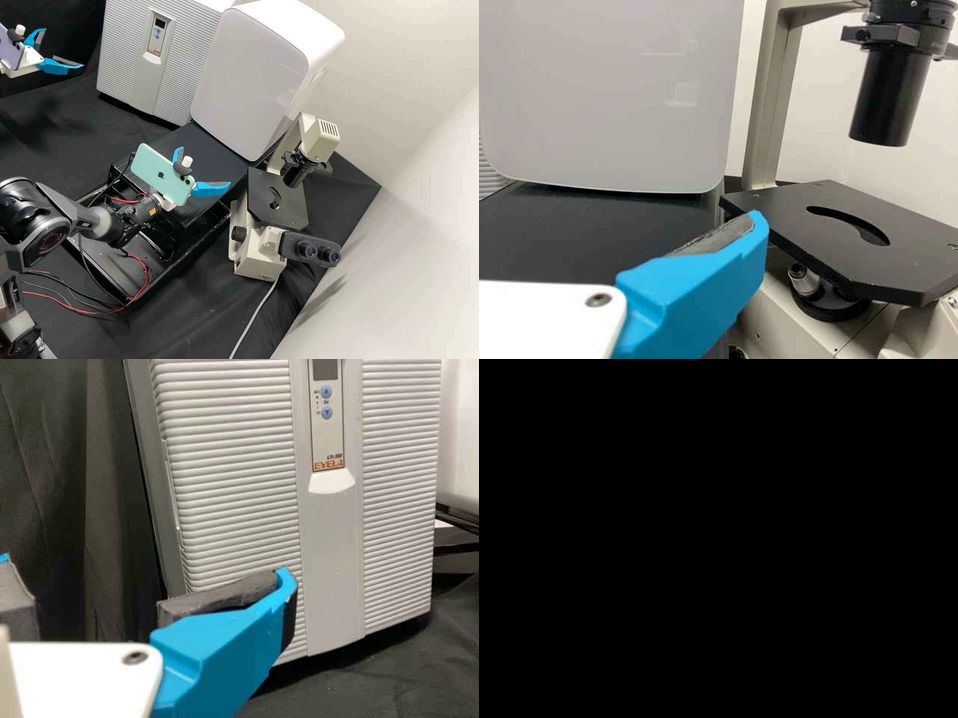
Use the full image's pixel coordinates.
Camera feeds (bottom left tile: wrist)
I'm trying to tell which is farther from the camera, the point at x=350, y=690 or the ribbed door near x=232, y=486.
the point at x=350, y=690
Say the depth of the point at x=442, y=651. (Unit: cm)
about 40.8 cm
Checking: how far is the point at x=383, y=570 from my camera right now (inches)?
about 15.4 in
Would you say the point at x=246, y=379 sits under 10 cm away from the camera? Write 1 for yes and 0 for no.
0
